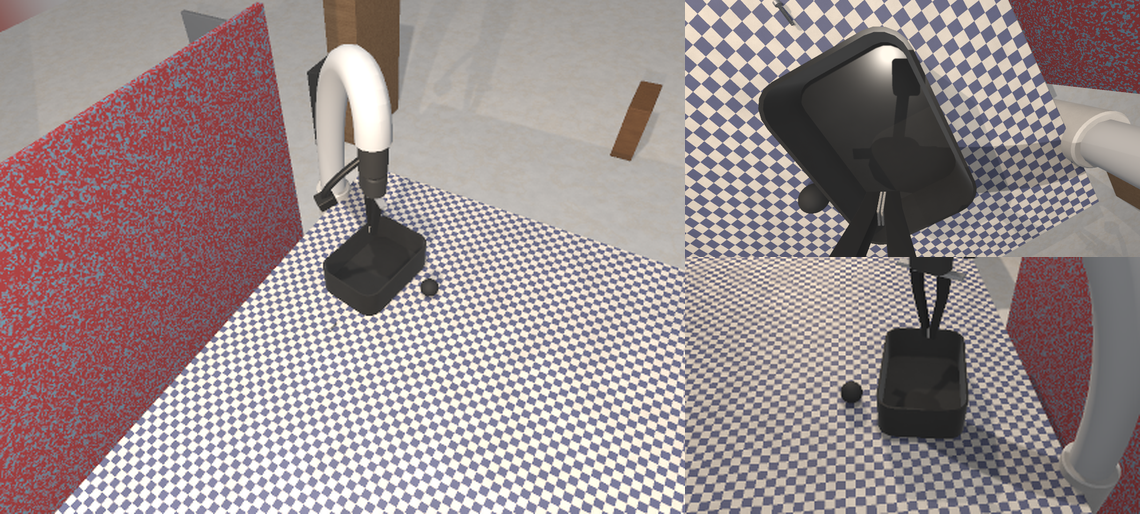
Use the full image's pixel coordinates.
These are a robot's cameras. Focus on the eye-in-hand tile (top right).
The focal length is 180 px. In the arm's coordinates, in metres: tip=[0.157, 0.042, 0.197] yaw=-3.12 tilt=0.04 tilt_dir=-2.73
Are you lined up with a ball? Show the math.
Ball: at (812, 199)
Spot straight below the gripper: (890, 133)
Error right in the image ≈ -0.102 m
Error up in the image ≈ -0.077 m
Image right, in the arm's axes = (cos(yaw), sin(yaw)) = (cos(-3.12), sin(-3.12)) = (-1.000, -0.022)
Image up, in the arm's axes = (-sin(yaw), cos(yaw)) = (0.022, -1.000)
Move = error right * image right + error up * image up = -0.102 * (-1.000, -0.022) + (-0.077) * (0.022, -1.000) = (0.100, 0.079) m
Target = tip + move = (0.157, 0.042) + (0.100, 0.079) = (0.257, 0.121) m
Distance to move = sqrt(0.100^2 + 0.079^2) = 0.127 m
Lined up (within 0.02 m)? 0.127 >= 0.02, so no
